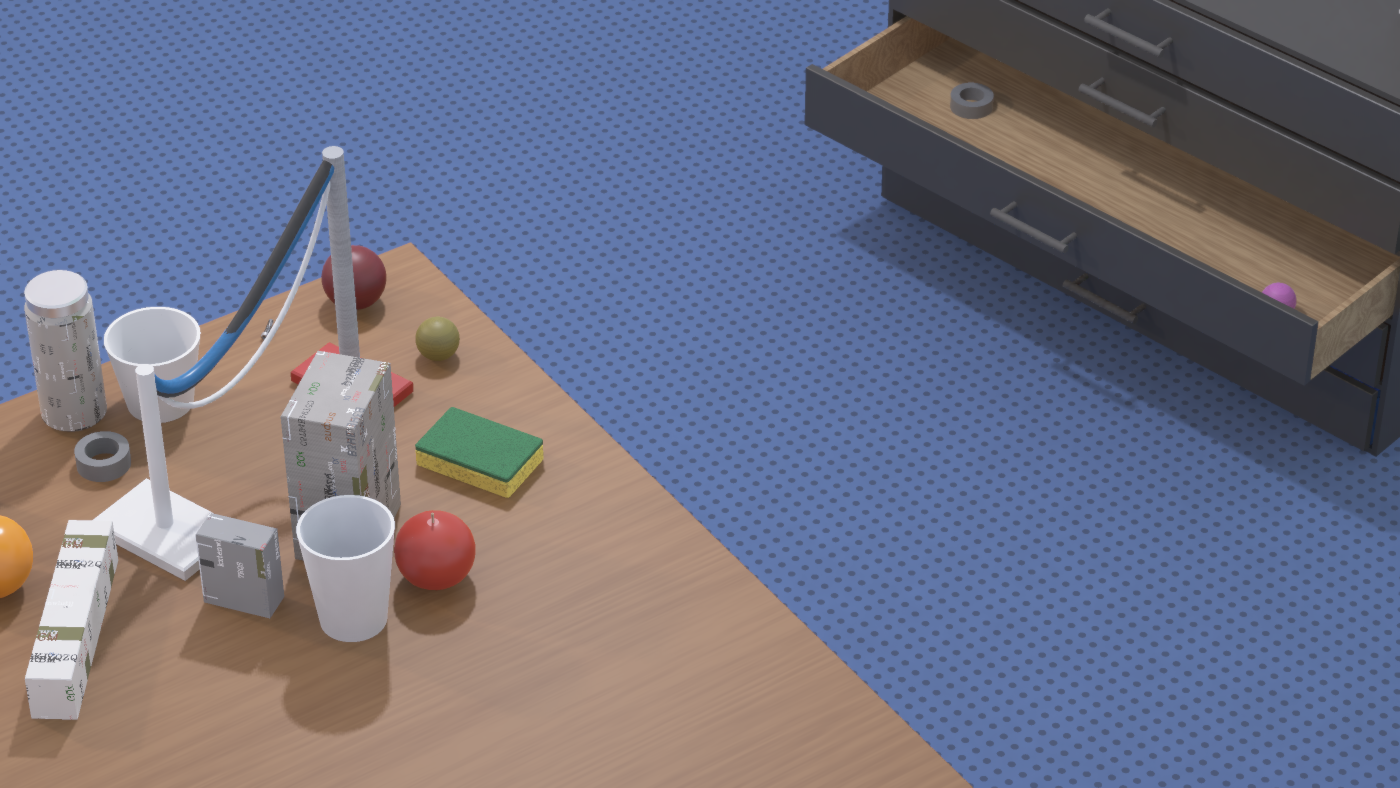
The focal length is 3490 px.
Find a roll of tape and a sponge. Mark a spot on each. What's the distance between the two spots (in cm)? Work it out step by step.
Roll of tape: pixel (104, 466), depth ≈ 322.2 cm
Sponge: pixel (479, 452), depth ≈ 322.6 cm
Offset in the image plane ≈ 34.7 cm
Depth offset = 322.6 - 322.2 = 0.4 cm
Distance = sqrt(offset in the image plane^2 + depth offset^2) = sqrt(34.7^2 + 0.4^2) = 34.7 cm
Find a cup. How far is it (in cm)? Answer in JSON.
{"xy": [156, 347], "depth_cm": 332.5}
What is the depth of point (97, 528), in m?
3.110
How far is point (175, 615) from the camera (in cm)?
309.3
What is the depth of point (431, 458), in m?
3.233
